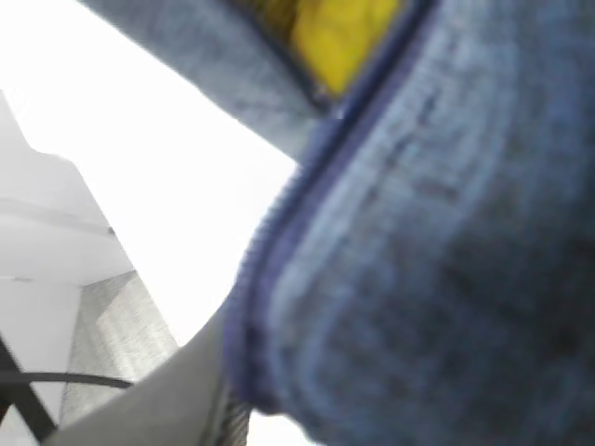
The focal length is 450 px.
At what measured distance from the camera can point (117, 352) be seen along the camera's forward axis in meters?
1.267

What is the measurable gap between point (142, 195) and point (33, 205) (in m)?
0.780

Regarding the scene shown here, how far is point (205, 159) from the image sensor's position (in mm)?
226

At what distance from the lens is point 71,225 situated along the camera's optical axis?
96.1cm

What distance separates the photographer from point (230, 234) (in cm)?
20.4

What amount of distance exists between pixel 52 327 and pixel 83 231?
47.3 cm

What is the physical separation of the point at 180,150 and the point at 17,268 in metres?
1.132

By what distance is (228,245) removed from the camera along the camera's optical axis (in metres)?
0.203

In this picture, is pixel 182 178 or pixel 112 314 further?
pixel 112 314

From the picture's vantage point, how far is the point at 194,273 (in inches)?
8.23

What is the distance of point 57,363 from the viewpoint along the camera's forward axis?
4.240ft

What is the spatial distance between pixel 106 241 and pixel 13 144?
324 millimetres

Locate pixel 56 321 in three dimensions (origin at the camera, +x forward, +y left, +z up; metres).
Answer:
(1.304, 0.689, -0.327)

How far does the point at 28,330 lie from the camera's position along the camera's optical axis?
4.038 feet

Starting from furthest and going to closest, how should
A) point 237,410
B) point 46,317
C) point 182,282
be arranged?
1. point 46,317
2. point 182,282
3. point 237,410

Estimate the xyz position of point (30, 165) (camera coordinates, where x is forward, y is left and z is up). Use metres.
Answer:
(0.847, 0.495, 0.075)

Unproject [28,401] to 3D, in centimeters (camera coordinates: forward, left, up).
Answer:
(38.4, 22.7, -16.4)

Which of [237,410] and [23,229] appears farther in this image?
[23,229]

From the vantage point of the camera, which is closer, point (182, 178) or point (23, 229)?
point (182, 178)

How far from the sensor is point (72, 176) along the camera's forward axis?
3.000 ft

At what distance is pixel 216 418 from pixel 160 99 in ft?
0.740

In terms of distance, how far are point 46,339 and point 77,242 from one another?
0.416 meters

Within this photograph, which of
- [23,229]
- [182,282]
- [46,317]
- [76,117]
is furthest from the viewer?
[46,317]
